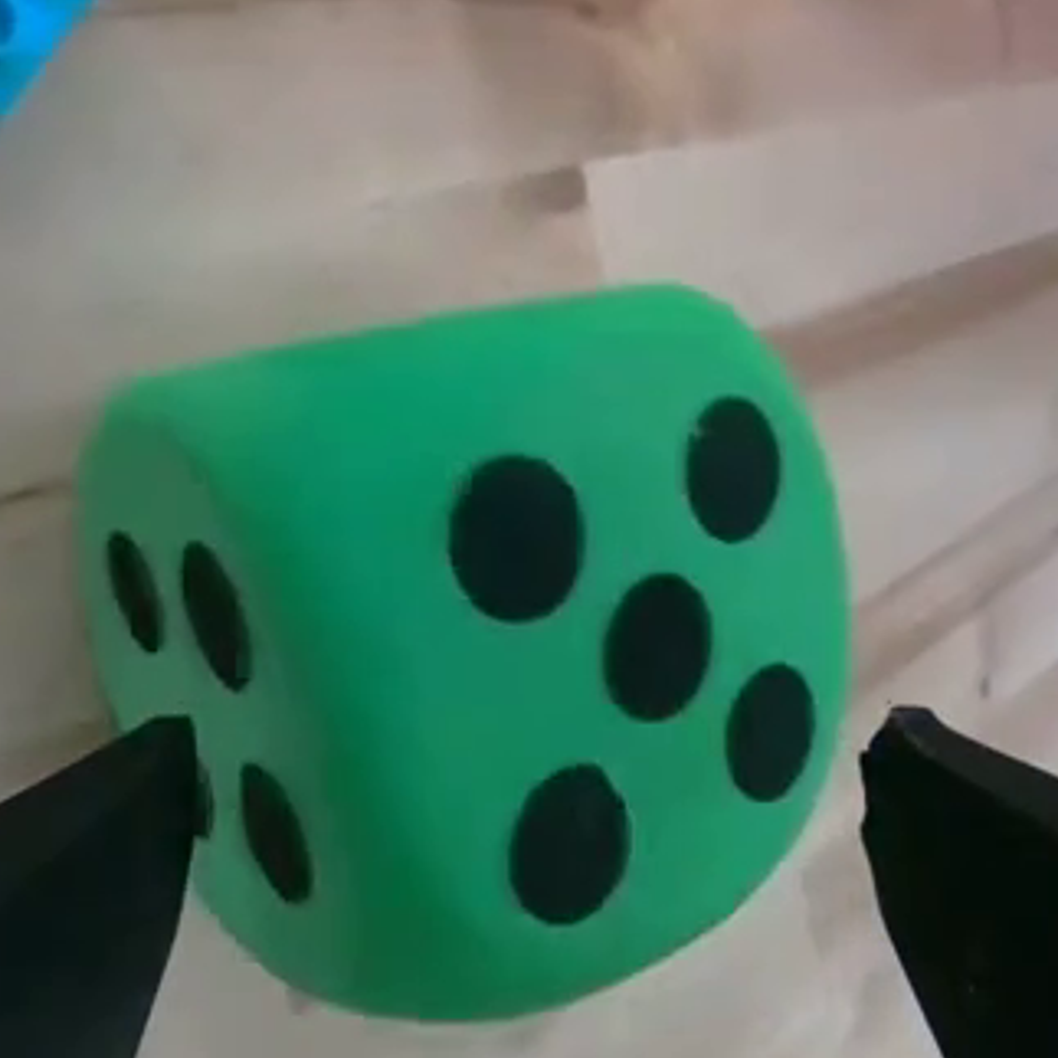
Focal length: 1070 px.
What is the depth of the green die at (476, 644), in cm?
11.1
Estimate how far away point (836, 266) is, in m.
0.262
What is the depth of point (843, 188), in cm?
26.2
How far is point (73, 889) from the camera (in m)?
0.077
